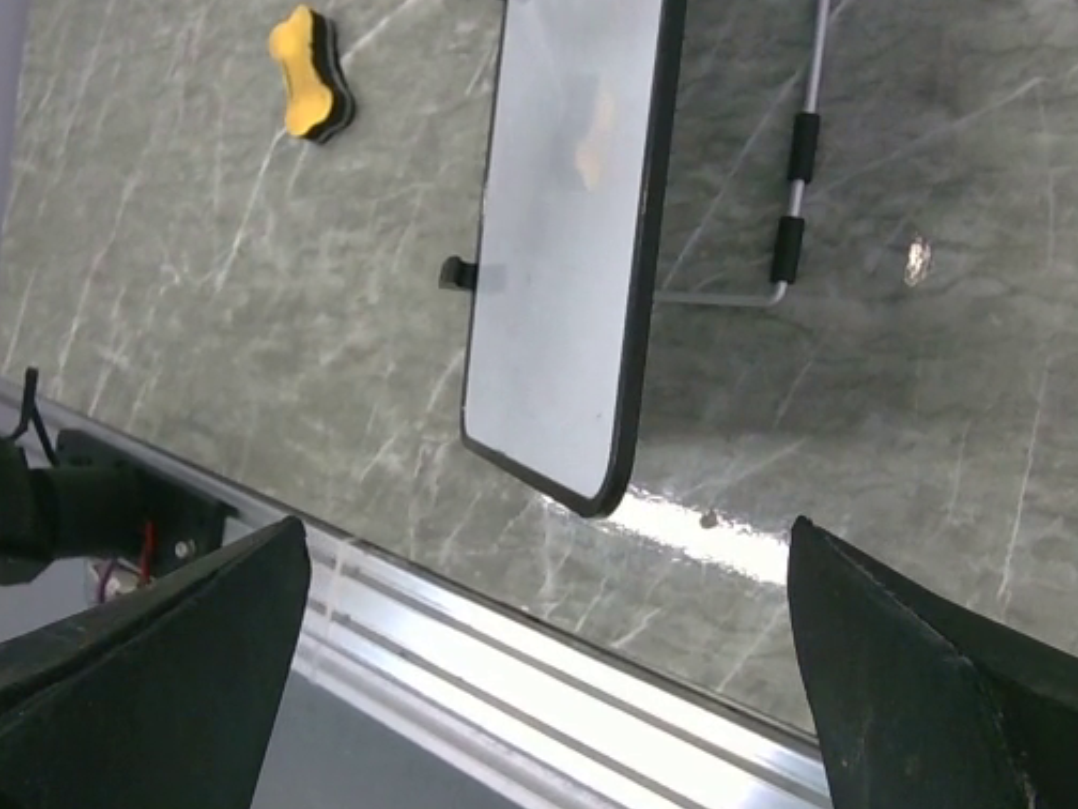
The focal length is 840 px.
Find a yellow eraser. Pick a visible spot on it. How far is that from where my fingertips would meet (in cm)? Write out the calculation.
Where the fingertips would meet: pixel (543, 543), depth ≈ 14.9 cm
Yellow eraser: pixel (321, 105), depth ≈ 47.3 cm
Ahead = object depth − fingertip depth = 47.3 − 14.9 = 32.4 cm
Right of the fingertips ≈ -13.7 cm
Down from the fingertips ≈ -20.7 cm
Distance = √(ahead² + right² + down²) = √(32.4² + (-13.7)² + (-20.7)²) = 40.8 cm
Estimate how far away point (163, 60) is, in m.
0.584
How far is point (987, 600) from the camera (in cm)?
31.0
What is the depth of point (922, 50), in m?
0.321
